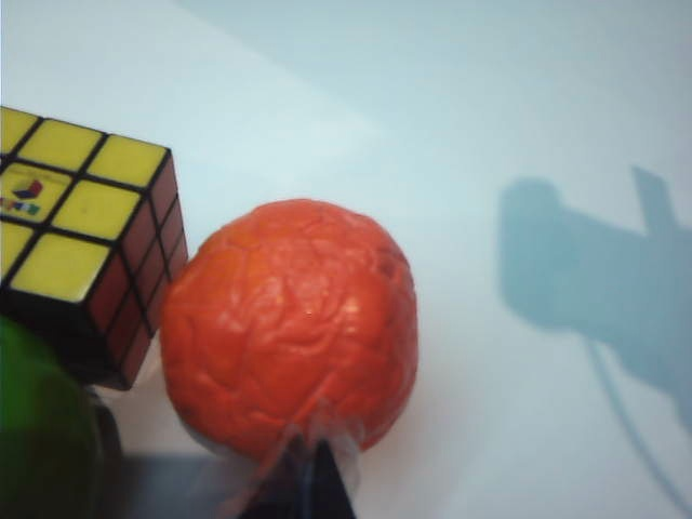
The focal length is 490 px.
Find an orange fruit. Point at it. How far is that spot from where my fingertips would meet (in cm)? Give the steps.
Where the fingertips would meet: at (307, 457), depth ≈ 9.5 cm
Orange fruit: at (289, 318), depth ≈ 11.1 cm
Ahead = object depth − fingertip depth = 11.1 − 9.5 = 1.6 cm
Right of the fingertips ≈ -0.6 cm
Down from the fingertips ≈ -2.5 cm
Distance = √(ahead² + right² + down²) = √(1.6² + (-0.6)² + (-2.5)²) = 3.0 cm
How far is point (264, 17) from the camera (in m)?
0.294
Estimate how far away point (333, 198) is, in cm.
22.5
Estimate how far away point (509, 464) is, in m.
0.172
